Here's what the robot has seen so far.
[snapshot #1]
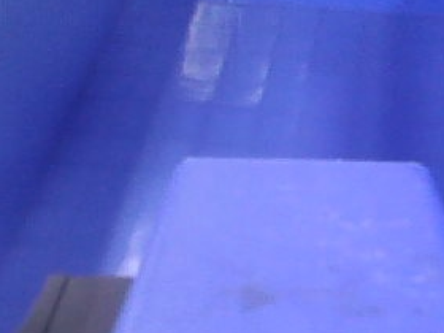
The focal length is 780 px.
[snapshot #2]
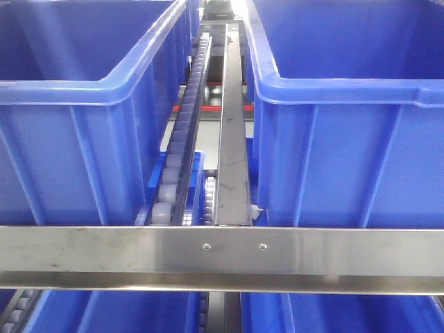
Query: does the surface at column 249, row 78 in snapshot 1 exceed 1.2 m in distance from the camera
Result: no
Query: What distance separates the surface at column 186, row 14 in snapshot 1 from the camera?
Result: 0.598 m or so.
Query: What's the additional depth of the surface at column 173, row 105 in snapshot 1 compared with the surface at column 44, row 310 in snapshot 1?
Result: About 0.432 m.
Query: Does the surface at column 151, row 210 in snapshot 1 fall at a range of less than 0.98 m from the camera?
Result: yes
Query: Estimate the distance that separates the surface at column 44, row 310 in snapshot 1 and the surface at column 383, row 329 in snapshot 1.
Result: Close to 0.045 m.
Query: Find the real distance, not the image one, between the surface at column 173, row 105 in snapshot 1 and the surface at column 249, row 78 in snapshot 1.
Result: Somewhere around 0.057 m.
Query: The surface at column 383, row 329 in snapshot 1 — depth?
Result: Estimated at 0.079 m.
